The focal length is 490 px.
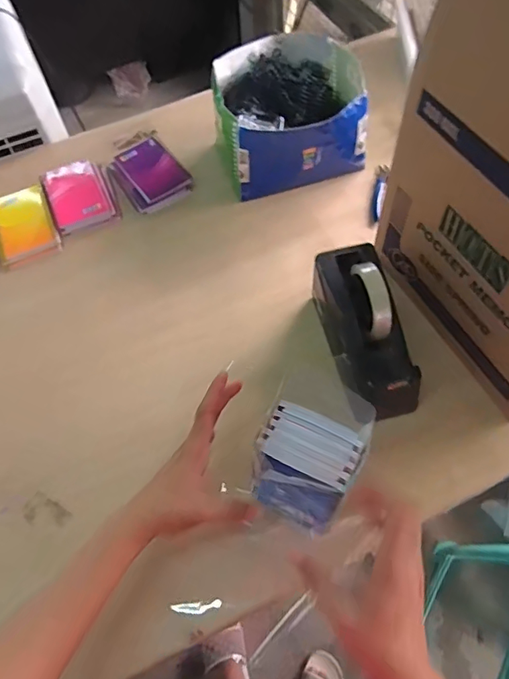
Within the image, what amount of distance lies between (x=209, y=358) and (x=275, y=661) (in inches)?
39.30

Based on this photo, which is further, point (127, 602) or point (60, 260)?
point (60, 260)

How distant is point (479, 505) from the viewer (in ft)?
4.694

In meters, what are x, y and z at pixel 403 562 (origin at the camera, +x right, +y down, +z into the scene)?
(0.106, 0.159, 0.349)

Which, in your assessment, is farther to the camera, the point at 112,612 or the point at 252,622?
the point at 252,622

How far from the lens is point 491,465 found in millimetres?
569

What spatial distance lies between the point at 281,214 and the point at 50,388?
1.435 feet

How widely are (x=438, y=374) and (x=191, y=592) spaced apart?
39.2 cm

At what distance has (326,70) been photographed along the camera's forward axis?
0.836 meters

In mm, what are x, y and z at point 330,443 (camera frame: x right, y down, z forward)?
(71, 97, 457)

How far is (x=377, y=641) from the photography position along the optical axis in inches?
13.14

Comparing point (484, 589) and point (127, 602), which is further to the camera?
point (484, 589)

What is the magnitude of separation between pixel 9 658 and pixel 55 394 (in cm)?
34.8

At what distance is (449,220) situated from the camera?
0.536 meters

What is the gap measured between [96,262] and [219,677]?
108.6 centimetres

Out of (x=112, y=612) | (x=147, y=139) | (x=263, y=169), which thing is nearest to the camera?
(x=112, y=612)

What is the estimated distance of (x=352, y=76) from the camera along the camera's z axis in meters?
0.824

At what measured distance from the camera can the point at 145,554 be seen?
1.829 ft

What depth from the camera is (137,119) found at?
3.133 ft

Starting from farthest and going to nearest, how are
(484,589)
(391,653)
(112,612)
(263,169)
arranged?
(484,589)
(263,169)
(112,612)
(391,653)

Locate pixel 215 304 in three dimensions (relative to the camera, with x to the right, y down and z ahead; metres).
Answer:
(-0.057, -0.050, 0.709)

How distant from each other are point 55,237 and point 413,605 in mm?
708

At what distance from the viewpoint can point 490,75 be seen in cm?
43.4
